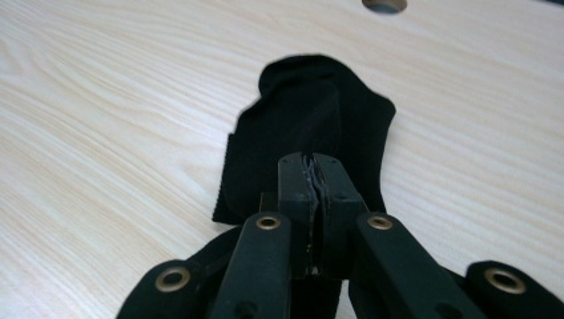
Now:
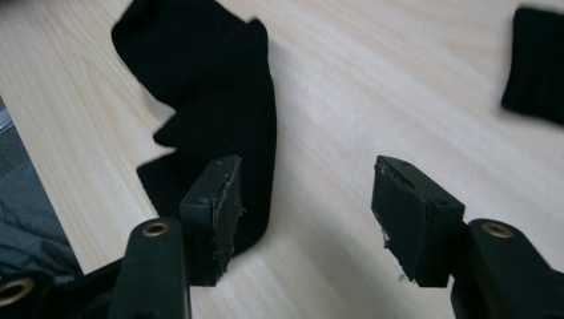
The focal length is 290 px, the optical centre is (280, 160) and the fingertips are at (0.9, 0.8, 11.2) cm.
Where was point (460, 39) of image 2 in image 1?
[195, 161]
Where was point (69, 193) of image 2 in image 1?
out of view
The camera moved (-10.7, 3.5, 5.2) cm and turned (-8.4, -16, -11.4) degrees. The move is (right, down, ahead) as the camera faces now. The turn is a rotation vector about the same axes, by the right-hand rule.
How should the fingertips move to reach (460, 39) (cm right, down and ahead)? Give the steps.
Same point in image 1: (195, 161)
Lens distortion: small
With the camera's turn undone = (195, 161) rotated by (8.4, 16, 11.4) degrees = (283, 110)
Parallax in x = 283 - 460 = -177 px
Pixels from centre = 283 - 280 = 3 px
Depth = (focal length · move right - pixels from centre · move ahead) / parallax = (290 · (-10.7) - 3 · 5.2) / (-177) = (-3103 - 15.6) / (-177) = -3118.6 / (-177) = 17.6 cm
Right of the camera ≈ 11.1 cm
Down from the camera ≈ -7.5 cm
From the fingertips = (right, down, depth) - fingertips = (11.1, -7.5, 17.6) - (0.9, 0.8, 11.2) = (10.2, -8.3, 6.4) cm
Is that point where the fingertips would close? no
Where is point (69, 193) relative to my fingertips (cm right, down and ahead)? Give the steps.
Same point in image 1: out of view, so can't triangulate
Depth ≈ 18.2 cm
Right of the camera ≈ -13.4 cm
Down from the camera ≈ 2.1 cm
From the fingertips = (right, down, depth) - fingertips = (-13.4, 2.1, 18.2) - (0.9, 0.8, 11.2) = (-14.3, 1.3, 7.0) cm
Is that point where the fingertips would close? no
